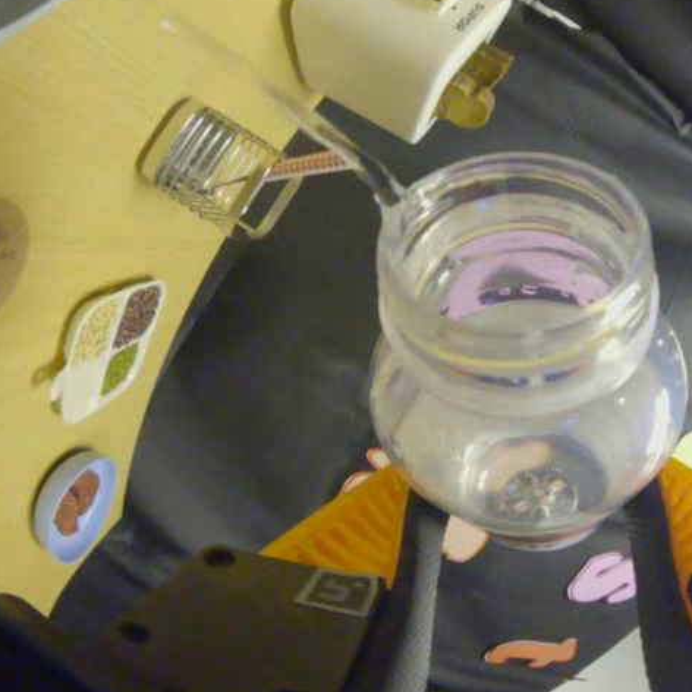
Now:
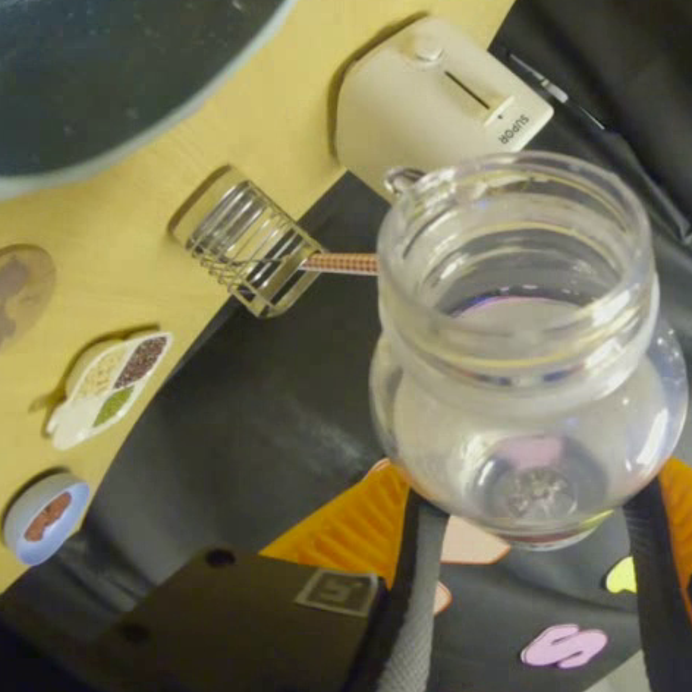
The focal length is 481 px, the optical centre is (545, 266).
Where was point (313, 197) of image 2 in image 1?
[288, 127]
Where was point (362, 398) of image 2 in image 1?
[373, 324]
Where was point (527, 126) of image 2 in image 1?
[484, 14]
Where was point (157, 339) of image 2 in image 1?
[149, 289]
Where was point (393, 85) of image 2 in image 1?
out of view
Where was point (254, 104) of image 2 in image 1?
[203, 33]
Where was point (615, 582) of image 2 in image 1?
hidden
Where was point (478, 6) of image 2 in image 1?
out of view
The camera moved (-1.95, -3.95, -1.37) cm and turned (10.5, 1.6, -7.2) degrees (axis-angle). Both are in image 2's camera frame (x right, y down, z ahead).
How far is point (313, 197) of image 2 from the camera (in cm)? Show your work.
In image 1: (288, 127)
Lens distortion: too large to triangulate
Estimated depth ≈ 53.6 cm
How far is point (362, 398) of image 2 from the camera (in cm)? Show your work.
In image 1: (373, 324)
Lens distortion: too large to triangulate
Estimated depth ≈ 68.3 cm
